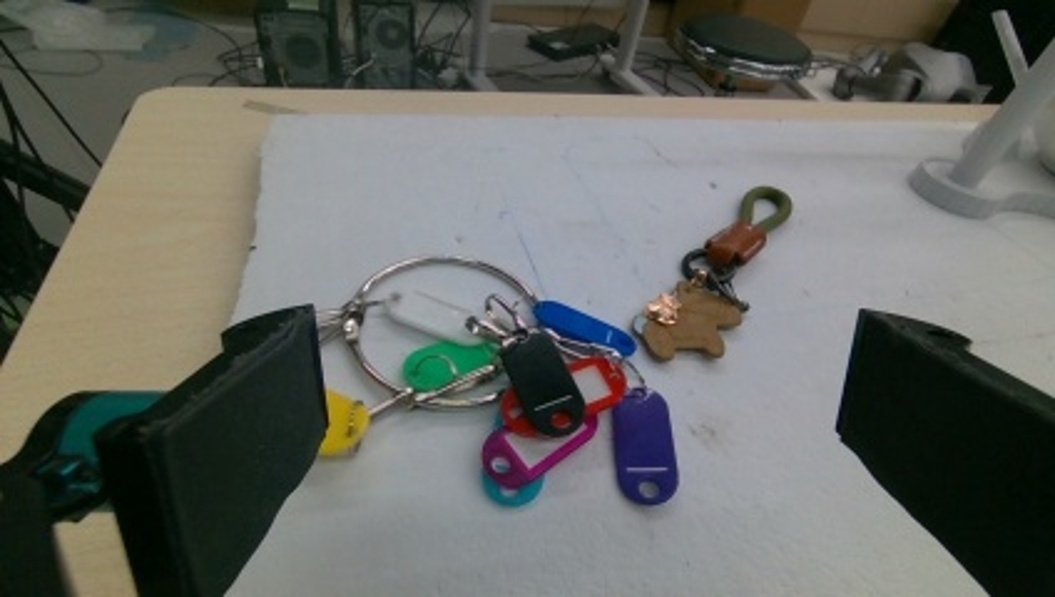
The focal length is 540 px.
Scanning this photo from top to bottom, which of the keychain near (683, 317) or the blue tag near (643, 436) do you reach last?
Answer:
the blue tag
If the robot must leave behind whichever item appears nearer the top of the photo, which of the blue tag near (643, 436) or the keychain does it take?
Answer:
the blue tag
